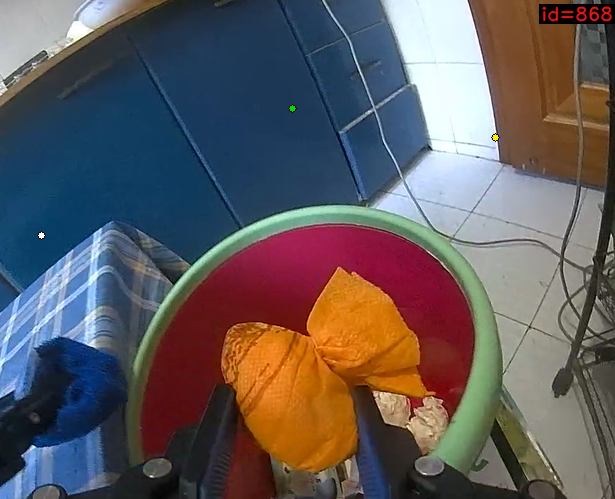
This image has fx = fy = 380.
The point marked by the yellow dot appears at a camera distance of 112 centimetres.
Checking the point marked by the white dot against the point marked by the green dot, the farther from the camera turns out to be the point marked by the green dot.
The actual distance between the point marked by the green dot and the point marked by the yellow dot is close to 69 centimetres.
